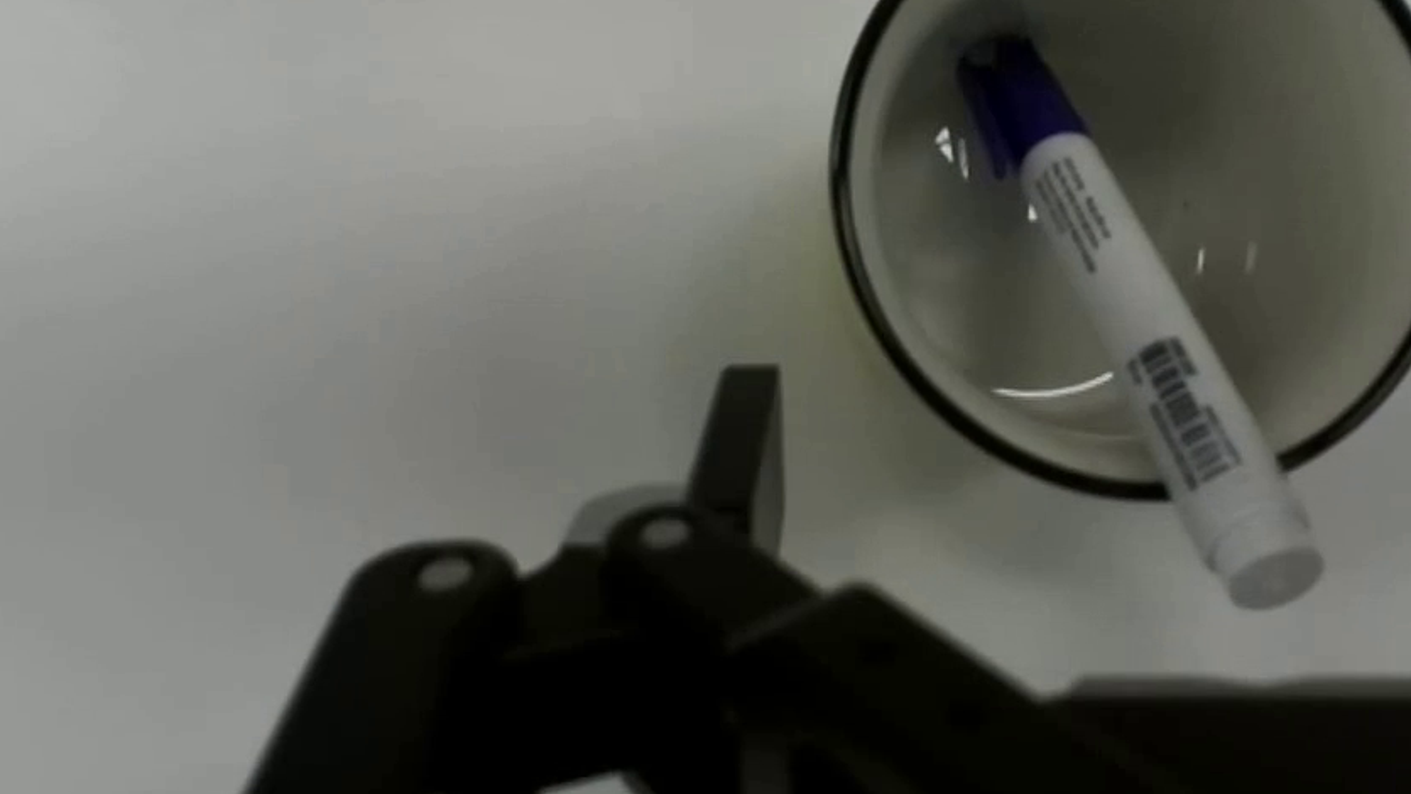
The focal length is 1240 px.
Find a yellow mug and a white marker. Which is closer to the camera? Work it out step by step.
Yellow mug: pixel (1296, 78), depth ≈ 20.8 cm
White marker: pixel (1146, 313), depth ≈ 18.4 cm
Comparison: 18.4 < 20.8
Answer: white marker
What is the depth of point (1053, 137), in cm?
21.9
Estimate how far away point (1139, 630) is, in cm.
26.5
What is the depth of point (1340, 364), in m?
0.191
